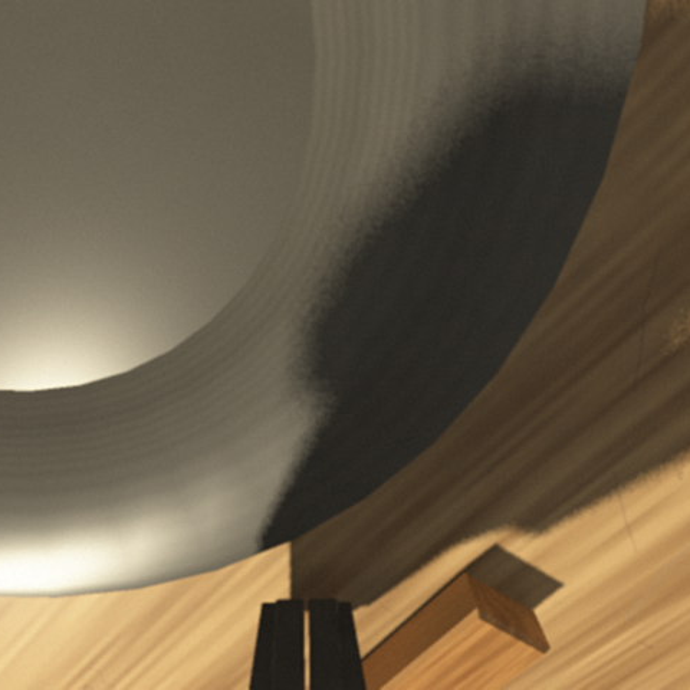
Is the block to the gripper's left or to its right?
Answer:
right
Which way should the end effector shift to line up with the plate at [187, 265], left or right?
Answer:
left
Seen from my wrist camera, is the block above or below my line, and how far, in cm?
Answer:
down: 0.1
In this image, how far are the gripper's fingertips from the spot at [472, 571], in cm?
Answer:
3.8
